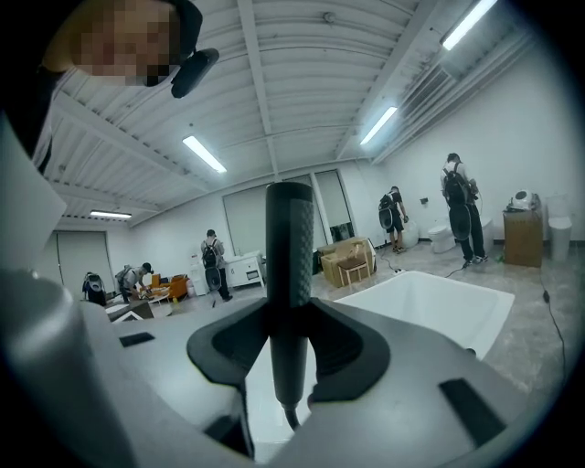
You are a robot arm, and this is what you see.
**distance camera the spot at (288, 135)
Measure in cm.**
Approx. 233.8 centimetres

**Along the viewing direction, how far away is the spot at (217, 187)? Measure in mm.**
Approx. 3386 millimetres

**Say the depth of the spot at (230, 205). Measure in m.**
Approx. 3.690 metres

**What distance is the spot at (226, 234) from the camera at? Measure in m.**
Approx. 3.635 metres

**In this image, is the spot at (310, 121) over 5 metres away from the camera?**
No

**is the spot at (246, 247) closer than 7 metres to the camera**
Yes

